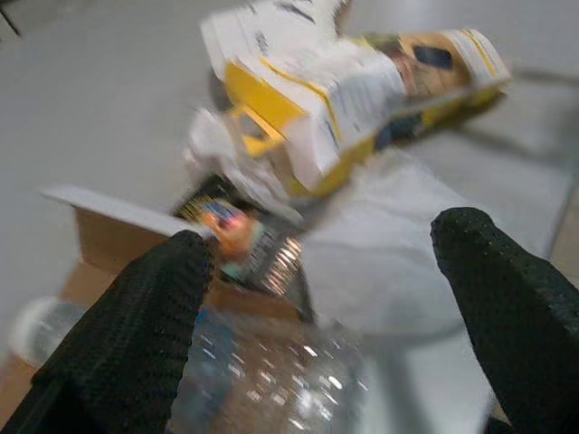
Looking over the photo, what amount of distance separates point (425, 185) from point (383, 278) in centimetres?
5.6

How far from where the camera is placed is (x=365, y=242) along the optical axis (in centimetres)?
15.9

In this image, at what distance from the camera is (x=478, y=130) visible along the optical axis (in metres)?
0.250

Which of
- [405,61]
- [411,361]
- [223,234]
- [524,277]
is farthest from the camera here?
[405,61]

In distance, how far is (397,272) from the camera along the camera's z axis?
15.4 cm

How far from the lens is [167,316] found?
0.073m

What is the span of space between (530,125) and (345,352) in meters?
0.207

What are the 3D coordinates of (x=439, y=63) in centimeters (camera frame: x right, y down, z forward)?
(9.0, -9.3, 22.2)

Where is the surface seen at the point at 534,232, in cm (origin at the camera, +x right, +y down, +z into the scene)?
(12.8, 0.8, 19.3)

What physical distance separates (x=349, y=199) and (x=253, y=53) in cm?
16.2

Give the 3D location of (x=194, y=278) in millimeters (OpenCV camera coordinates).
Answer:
(-24, 15, 91)

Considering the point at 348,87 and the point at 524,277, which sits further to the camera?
the point at 348,87

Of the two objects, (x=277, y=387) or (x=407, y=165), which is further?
(x=407, y=165)

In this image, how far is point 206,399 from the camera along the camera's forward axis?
127 millimetres

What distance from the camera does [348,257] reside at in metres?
0.154

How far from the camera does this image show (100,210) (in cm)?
17.2

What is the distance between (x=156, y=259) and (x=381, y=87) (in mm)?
171

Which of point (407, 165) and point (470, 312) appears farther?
point (407, 165)

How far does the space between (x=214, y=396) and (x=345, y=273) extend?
0.066 metres

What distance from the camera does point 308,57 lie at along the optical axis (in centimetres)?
23.1

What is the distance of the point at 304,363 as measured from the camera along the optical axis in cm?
13.3

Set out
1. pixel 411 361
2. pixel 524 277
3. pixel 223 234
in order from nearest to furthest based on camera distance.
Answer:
pixel 524 277, pixel 411 361, pixel 223 234

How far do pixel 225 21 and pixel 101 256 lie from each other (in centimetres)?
20.4
